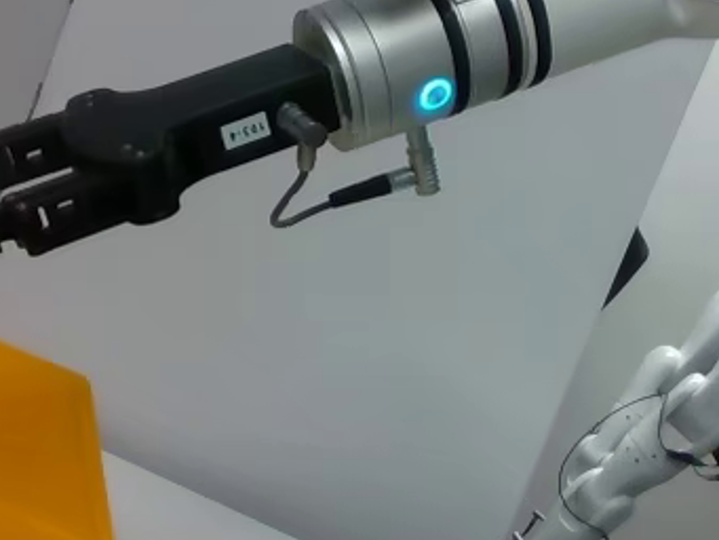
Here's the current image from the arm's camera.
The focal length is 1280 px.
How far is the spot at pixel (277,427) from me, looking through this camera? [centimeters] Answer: 86.3 centimeters
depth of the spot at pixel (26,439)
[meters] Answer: 0.515 meters
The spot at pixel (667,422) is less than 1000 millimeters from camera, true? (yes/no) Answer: no
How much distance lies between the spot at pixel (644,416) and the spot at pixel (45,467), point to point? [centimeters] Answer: 154.6 centimeters
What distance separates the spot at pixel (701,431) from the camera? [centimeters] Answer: 185.9 centimeters
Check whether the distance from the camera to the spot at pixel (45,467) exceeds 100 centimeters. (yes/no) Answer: no
